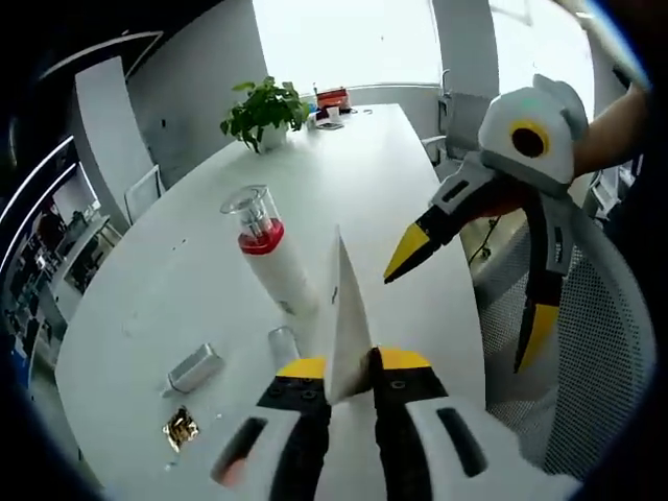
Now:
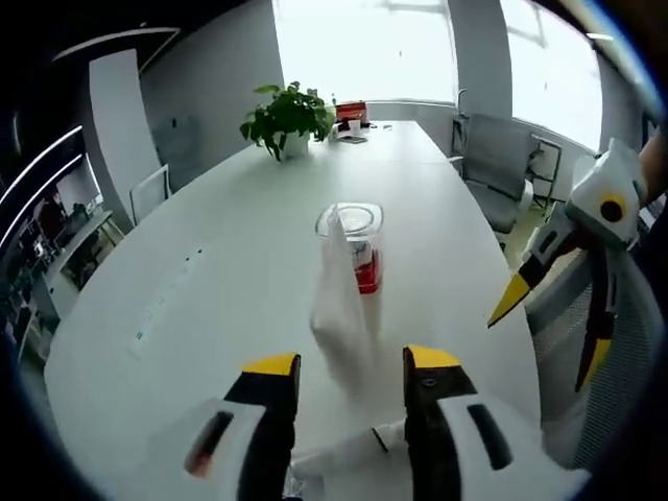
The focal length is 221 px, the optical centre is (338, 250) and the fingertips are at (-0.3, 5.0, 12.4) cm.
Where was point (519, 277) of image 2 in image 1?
[416, 227]
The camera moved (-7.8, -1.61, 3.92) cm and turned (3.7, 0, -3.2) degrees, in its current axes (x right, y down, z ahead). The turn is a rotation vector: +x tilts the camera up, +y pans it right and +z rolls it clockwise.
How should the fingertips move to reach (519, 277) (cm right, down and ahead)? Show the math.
Same point in image 1: (416, 227)
Lens distortion: too large to triangulate
Depth by eye ≈ 13.4 cm
Right of the camera ≈ 14.8 cm
Down from the camera ≈ 2.2 cm
From the fingertips = (right, down, depth) - fingertips = (14.8, 2.2, 13.4) - (-0.3, 5.0, 12.4) = (15.1, -2.8, 1.0) cm
Between the fingers? no
